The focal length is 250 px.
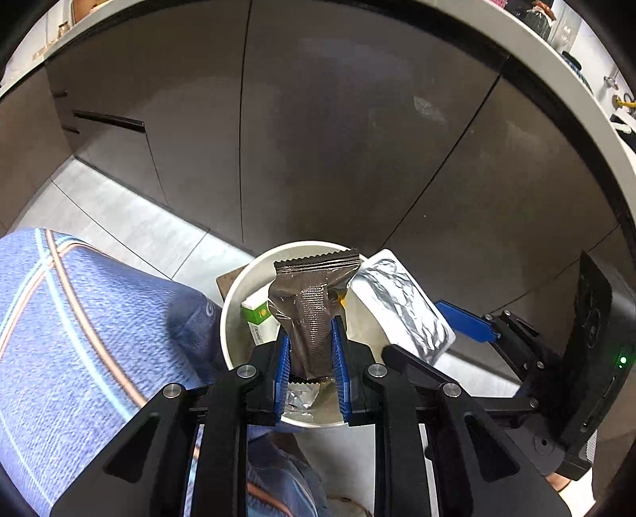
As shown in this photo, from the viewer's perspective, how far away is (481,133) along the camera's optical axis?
0.721ft

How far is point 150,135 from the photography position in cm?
47.4

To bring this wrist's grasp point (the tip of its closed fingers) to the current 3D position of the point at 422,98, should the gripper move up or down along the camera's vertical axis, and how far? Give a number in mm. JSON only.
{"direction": "up", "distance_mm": 244}

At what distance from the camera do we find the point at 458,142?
25.0 cm

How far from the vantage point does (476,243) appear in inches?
14.13

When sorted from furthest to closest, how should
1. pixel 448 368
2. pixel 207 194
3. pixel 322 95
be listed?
pixel 448 368, pixel 207 194, pixel 322 95

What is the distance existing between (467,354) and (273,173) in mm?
816

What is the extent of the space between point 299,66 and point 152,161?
558mm

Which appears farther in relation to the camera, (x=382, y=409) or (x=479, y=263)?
(x=479, y=263)

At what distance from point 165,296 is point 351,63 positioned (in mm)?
324

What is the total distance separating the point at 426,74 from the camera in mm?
198

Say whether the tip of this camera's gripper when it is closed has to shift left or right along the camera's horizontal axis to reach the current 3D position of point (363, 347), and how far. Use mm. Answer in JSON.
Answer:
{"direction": "right", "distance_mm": 22}

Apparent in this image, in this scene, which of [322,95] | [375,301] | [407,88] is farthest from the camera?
[322,95]

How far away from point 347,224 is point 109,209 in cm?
98.0

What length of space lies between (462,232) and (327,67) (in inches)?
13.09

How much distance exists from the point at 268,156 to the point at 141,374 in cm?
41.1

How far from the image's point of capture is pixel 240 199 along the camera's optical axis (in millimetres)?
555

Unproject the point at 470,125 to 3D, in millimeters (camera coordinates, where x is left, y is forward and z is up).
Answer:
(-200, 221, 179)

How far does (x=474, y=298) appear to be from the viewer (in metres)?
0.464

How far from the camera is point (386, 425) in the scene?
0.052 metres

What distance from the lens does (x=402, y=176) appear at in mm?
336

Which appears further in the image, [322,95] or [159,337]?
[322,95]

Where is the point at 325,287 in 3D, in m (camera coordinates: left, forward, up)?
(-0.006, 0.115, -0.010)

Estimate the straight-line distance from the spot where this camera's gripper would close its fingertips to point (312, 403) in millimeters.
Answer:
190

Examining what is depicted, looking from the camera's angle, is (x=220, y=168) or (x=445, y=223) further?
(x=220, y=168)

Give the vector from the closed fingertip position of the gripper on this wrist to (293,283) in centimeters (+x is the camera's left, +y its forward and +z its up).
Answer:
(0.9, -1.4, 2.7)

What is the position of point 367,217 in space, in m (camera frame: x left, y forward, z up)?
(-0.103, 0.437, 0.091)
